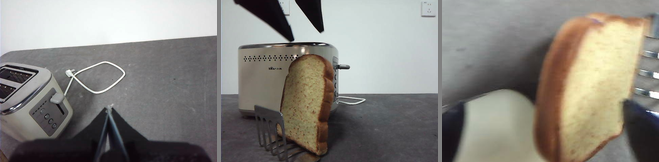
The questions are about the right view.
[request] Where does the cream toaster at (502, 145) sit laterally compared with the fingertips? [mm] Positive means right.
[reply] -35
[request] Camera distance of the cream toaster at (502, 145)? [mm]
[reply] 228
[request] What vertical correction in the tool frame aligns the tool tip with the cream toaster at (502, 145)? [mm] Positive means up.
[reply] -80
